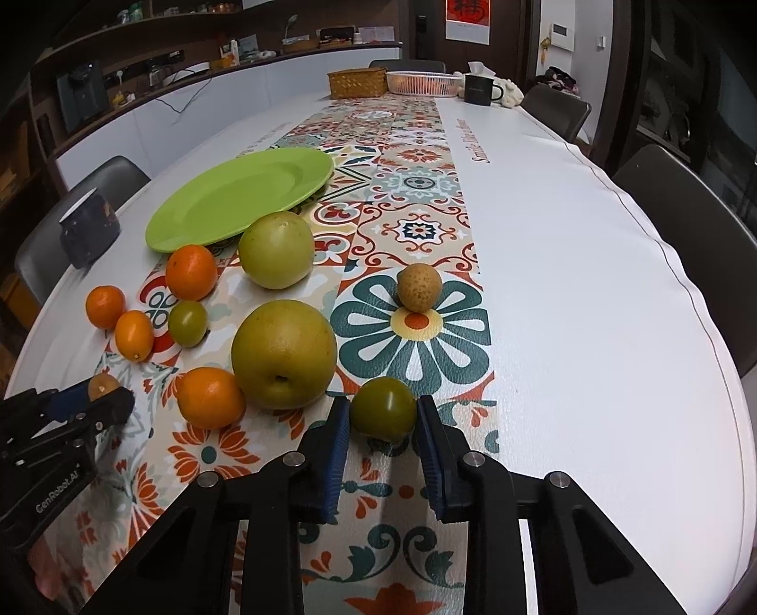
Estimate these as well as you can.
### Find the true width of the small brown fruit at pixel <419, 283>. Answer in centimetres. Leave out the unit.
2.4

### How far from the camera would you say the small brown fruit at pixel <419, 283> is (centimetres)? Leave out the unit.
15.6

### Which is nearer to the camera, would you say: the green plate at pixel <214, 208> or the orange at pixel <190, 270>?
orange

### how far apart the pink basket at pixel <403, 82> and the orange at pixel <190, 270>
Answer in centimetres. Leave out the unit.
91.3

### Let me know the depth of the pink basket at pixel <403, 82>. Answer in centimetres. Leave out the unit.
67.8

